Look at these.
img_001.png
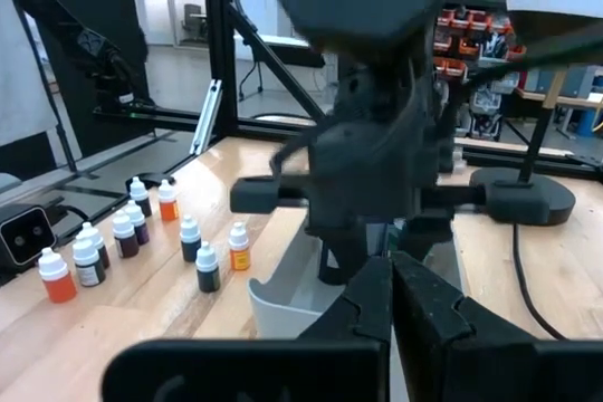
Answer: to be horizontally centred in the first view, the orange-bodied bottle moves right.
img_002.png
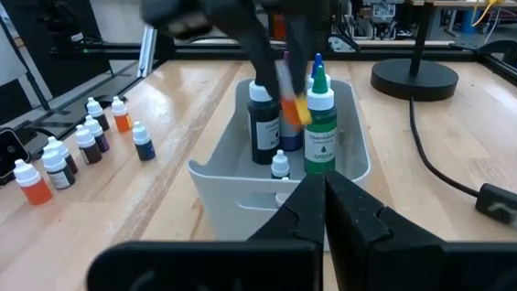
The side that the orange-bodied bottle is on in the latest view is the left.
